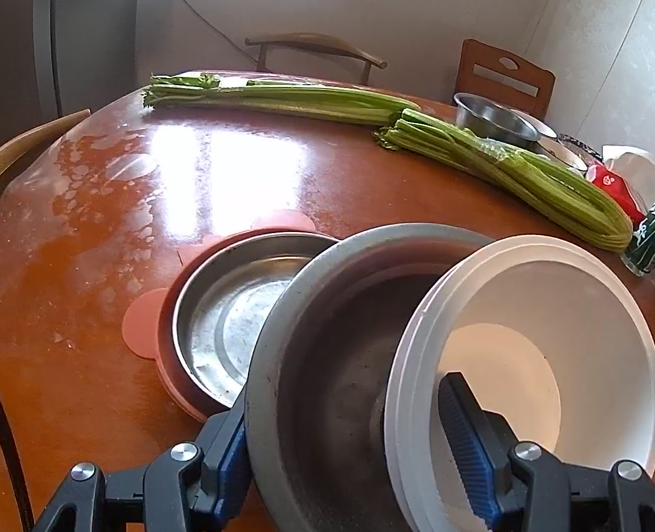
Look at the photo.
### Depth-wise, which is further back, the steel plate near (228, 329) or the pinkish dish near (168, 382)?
The steel plate.

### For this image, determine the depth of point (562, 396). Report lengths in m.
~0.117 metres.

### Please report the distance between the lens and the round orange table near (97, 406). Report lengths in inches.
~7.2 inches.

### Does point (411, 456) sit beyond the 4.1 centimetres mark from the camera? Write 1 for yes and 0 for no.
1

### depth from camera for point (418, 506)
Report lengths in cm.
~6.5 centimetres.

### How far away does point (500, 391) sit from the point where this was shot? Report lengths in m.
~0.118 metres.

